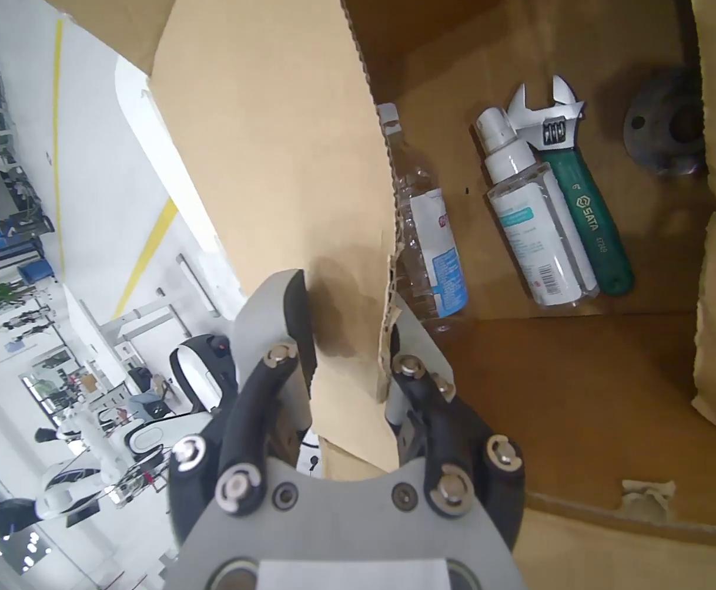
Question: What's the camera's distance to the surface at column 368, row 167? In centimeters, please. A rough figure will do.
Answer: 8 cm or so.

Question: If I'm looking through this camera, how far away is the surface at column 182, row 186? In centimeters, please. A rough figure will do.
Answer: Looks like 44 cm.

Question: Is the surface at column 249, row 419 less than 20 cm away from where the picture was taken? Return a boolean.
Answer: True

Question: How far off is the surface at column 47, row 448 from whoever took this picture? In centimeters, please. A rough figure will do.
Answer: That's 394 cm.

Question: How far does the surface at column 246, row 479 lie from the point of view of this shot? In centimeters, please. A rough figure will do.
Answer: About 6 cm.

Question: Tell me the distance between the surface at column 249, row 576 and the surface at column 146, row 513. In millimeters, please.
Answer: ~7704 mm

